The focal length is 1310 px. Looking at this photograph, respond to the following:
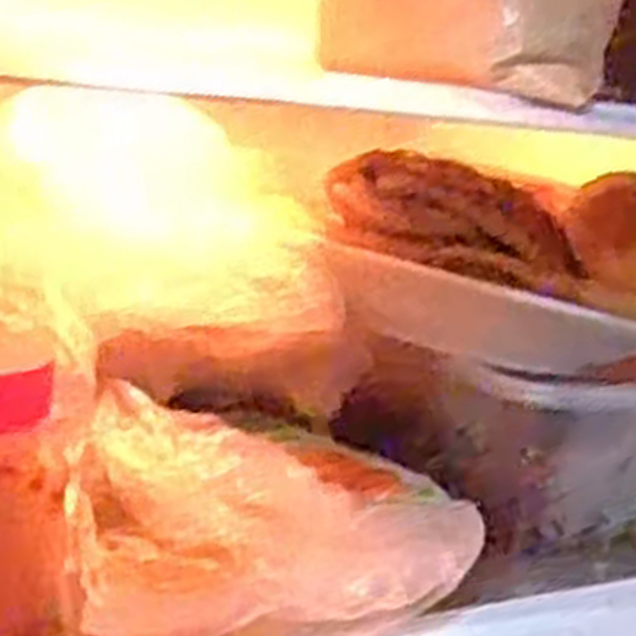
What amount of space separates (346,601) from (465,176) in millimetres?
156

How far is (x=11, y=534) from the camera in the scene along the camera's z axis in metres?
0.333

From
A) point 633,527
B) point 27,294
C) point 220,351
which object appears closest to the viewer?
point 27,294

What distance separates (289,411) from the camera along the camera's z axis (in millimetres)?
472

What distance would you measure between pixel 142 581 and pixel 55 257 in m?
0.116

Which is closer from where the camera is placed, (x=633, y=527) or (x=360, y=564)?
(x=360, y=564)

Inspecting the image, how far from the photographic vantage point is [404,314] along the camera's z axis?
0.463 metres

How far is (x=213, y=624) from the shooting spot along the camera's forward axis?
0.358 meters

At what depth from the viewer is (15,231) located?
41.9cm

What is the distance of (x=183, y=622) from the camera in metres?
0.354

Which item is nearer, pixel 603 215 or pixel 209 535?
pixel 209 535

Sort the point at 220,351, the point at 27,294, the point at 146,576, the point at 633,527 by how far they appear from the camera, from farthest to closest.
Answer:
the point at 633,527 > the point at 220,351 > the point at 27,294 > the point at 146,576

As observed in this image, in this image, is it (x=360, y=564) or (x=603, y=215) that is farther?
(x=603, y=215)

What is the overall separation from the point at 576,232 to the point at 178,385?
0.513 ft

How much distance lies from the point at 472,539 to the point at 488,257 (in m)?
0.094

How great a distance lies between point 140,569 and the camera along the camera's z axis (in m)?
0.348

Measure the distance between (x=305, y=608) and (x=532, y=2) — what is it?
183mm

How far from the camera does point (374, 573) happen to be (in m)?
0.382

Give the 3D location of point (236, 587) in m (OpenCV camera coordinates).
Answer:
(-0.022, 0.072, 0.357)

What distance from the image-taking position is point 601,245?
0.475 m

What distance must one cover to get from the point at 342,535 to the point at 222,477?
5.2 centimetres

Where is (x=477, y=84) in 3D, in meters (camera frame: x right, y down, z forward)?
(0.046, -0.068, 0.374)

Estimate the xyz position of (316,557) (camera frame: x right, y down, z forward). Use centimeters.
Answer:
(0.0, 6.7, 37.4)
